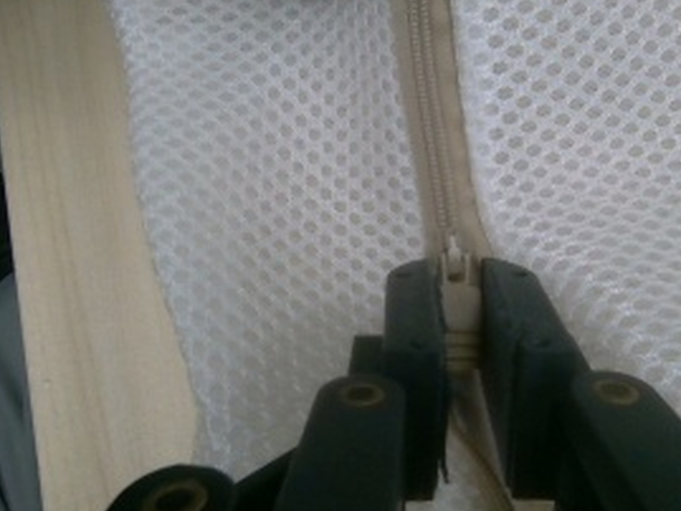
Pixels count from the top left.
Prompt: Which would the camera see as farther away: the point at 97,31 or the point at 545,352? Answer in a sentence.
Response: The point at 97,31 is further away.

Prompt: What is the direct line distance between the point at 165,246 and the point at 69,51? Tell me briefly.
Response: roughly 6.6 cm

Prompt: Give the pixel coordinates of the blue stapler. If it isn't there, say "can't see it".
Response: can't see it

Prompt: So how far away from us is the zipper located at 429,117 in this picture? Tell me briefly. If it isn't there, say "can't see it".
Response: 12.0 cm from the camera.

